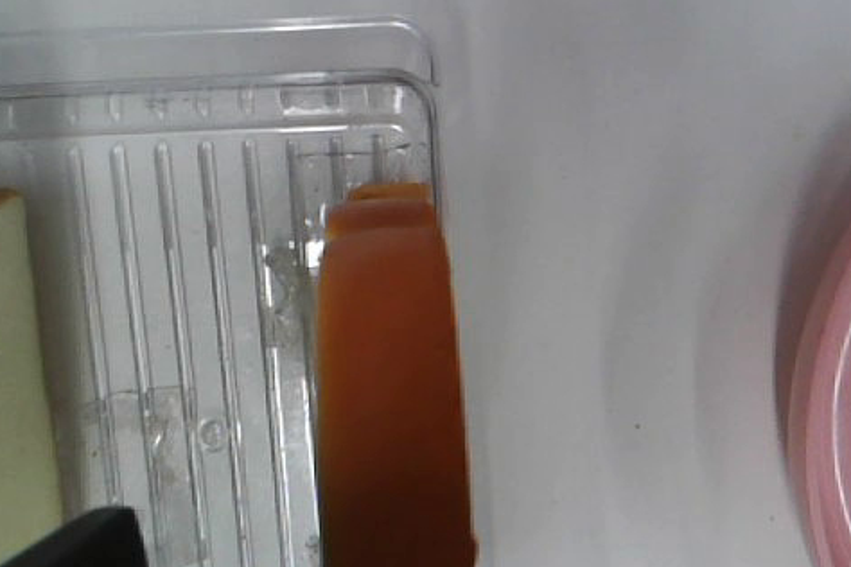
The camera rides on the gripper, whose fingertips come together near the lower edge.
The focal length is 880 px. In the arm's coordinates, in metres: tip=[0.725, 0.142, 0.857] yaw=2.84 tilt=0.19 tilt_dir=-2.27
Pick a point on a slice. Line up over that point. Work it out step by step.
Slice: pixel (390, 420)
Spot straight below the gripper: (500, 564)
Gap right in the image ≈ -0.015 m
Gap up in the image ≈ 0.024 m
Image right, in the arm's axes = (cos(yaw), sin(yaw)) = (cos(2.84), sin(2.84)) = (-0.955, 0.297)
Image up, in the arm's axes = (-sin(yaw), cos(yaw)) = (-0.297, -0.955)
Move = gap right * image right + gap up * image up = -0.015 * (-0.955, 0.297) + 0.024 * (-0.297, -0.955) = (0.007, -0.027) m
Target = tip + move = (0.725, 0.142) + (0.007, -0.027) = (0.732, 0.115) m
Length of the move = sqrt(0.007^2 + (-0.027)^2) = 0.028 m
Lined up before moving (within 0.02 m)? 0.028 >= 0.02, so no
